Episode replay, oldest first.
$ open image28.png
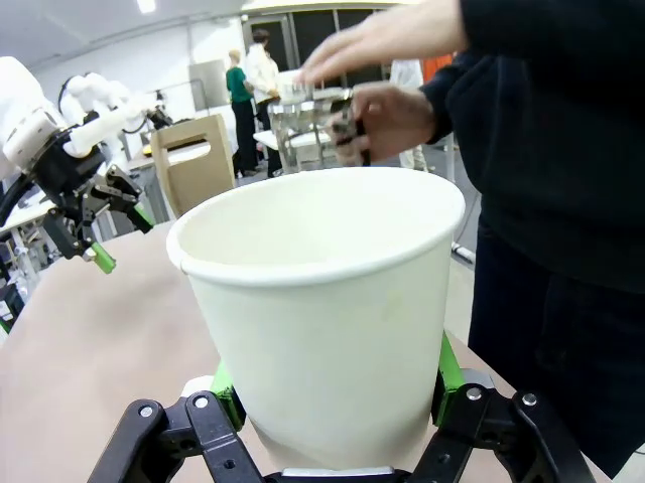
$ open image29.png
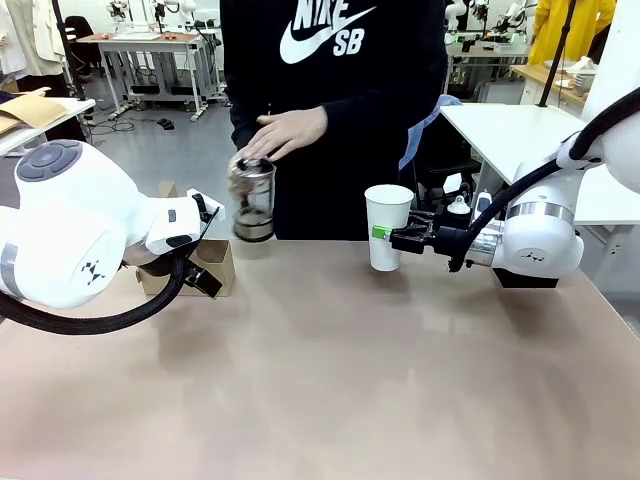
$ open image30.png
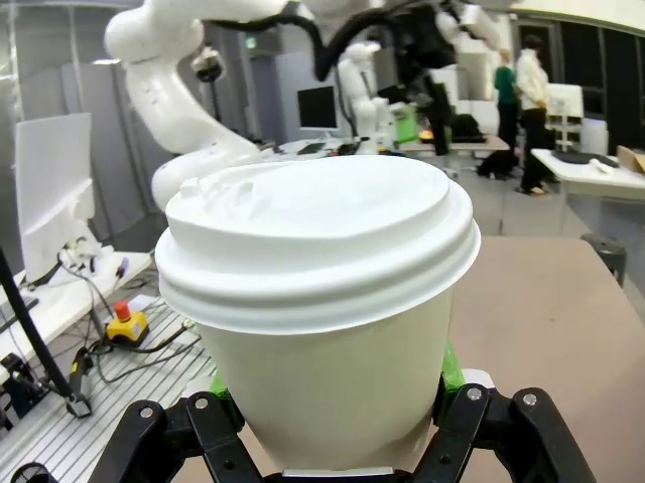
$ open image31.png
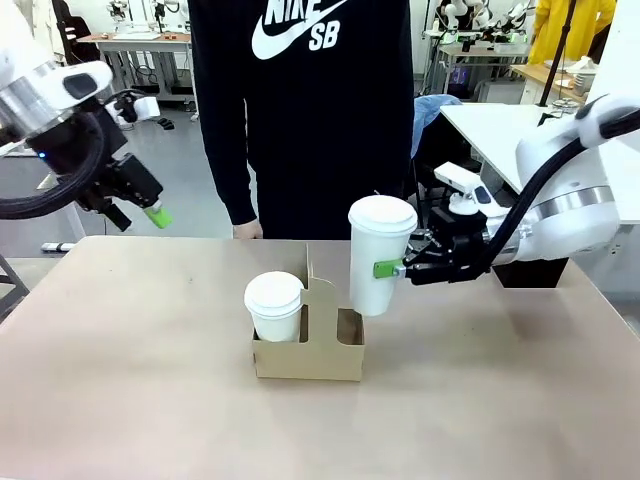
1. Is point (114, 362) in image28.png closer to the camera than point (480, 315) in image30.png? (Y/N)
Y
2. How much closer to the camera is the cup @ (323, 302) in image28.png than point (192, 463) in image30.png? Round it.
26 cm
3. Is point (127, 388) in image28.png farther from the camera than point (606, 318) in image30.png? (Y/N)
N
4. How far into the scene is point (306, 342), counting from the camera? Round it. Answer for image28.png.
8 cm
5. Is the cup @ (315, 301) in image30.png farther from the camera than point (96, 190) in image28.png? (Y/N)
N
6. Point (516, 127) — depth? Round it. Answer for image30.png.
383 cm
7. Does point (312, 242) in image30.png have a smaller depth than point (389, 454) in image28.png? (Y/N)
Y
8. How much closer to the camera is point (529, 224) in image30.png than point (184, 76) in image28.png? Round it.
247 cm
